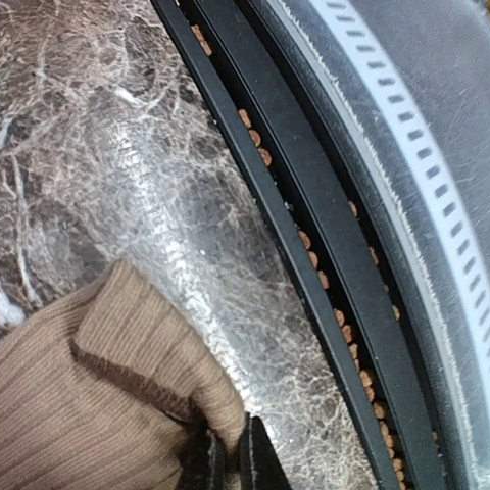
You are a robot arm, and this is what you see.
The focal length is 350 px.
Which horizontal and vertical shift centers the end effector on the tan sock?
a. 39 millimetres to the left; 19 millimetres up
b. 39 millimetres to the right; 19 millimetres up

a

